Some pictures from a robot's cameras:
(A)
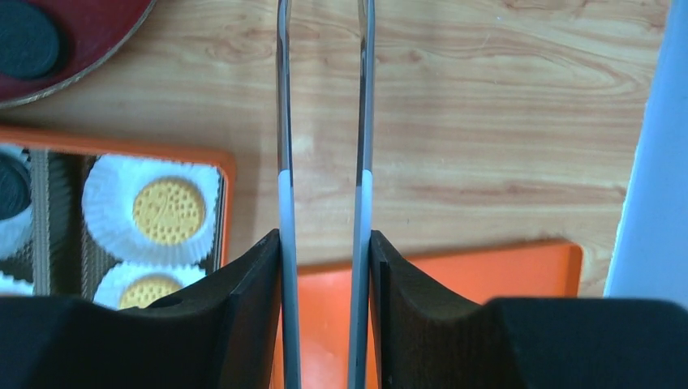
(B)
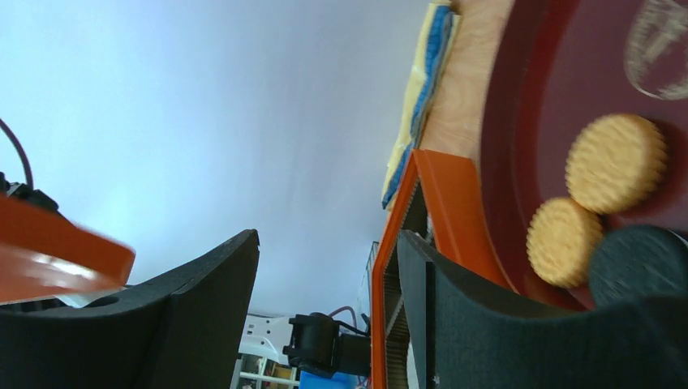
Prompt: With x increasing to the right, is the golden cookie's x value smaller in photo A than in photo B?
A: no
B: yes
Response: B

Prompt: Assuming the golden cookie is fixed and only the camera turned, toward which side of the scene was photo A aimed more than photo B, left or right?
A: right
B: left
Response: A

